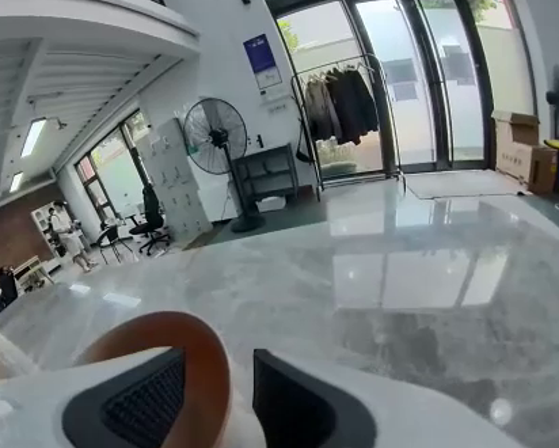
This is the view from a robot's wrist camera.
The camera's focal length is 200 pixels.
Estimate how far from the lens the surface at 170,72 is. Give it in meters. No need to be exact. Digits only. -> 2.5
0.3 metres — is the surface at 402,300 closer than that to the camera? (yes/no) -> Yes.
Now determine: the surface at 114,240 or the surface at 83,82, which is farther from the camera? -> surface at 114,240
In three-dimensional space, how far apart are the surface at 114,240 and the surface at 392,120, in meters? No need to be exact. Digits only. -> 5.0
How far back from the lens is the surface at 204,150, in meters? No need to be exact. Digits only. -> 2.5
What's the camera's distance to the surface at 369,139, in meters? No need to be exact. Digits only. -> 2.8
Range to the surface at 392,120, in meters? No need to be exact. Digits only. -> 2.6
